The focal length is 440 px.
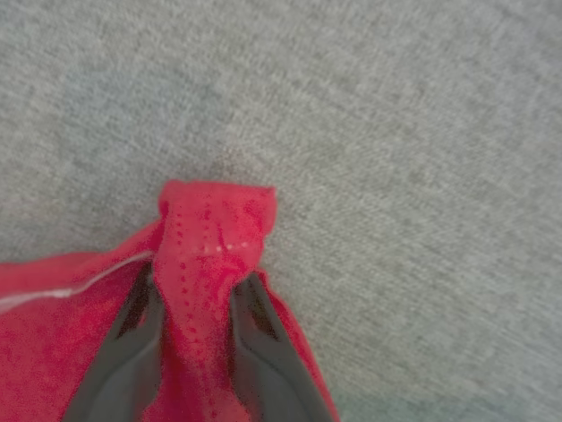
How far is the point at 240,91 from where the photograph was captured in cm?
9.6

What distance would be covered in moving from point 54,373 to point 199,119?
0.06 meters

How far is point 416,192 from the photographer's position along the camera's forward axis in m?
0.11

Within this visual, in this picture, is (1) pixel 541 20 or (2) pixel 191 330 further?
(1) pixel 541 20

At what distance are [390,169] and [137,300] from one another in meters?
0.06

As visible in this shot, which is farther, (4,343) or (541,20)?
(541,20)

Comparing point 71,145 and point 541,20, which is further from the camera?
point 541,20

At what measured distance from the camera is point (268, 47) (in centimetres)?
9.7

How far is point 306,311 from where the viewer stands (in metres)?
0.10

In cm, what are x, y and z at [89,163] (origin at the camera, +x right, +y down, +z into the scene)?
(-4.0, -1.0, 8.9)

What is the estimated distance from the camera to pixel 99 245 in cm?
9.1

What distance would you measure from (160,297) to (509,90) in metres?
0.09

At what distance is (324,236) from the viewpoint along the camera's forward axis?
0.335 feet

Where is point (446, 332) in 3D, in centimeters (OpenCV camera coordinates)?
(3.7, 2.8, 11.1)

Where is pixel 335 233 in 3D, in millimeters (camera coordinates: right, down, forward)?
(12, 5, 103)

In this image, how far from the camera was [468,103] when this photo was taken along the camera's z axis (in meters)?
0.11

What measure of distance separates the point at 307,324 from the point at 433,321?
0.03 metres

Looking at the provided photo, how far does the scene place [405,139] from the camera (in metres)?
0.10

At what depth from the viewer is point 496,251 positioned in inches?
4.41

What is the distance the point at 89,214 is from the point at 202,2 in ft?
0.17
